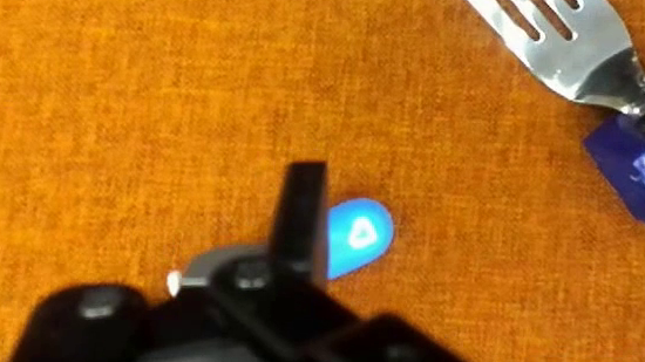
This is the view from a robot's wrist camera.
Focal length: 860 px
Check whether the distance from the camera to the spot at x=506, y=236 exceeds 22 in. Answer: no
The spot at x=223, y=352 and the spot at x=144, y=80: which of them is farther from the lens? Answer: the spot at x=144, y=80
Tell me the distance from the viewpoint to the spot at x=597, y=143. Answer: roughly 12.8 in
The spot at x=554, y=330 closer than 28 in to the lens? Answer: yes
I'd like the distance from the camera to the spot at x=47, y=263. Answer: roughly 13.9 in
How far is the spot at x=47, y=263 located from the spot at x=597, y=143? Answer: roughly 8.6 in
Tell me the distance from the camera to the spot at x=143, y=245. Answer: roughly 13.8 in
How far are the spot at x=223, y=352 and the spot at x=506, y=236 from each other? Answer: roughly 9.8 in
